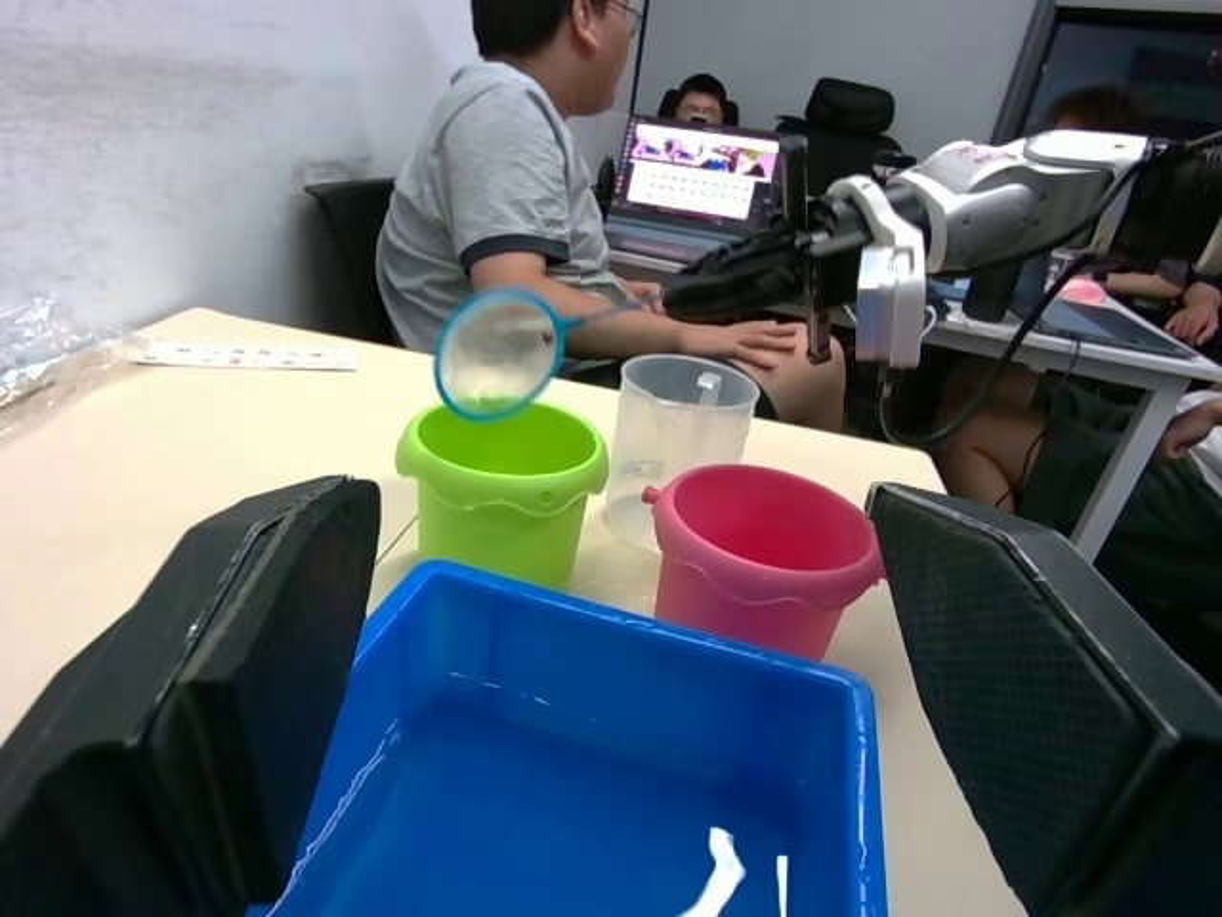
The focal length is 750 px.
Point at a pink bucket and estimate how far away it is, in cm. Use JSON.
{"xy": [753, 591], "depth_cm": 34.8}
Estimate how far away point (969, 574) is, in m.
0.08
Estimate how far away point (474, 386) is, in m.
0.42
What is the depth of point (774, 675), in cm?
30.2
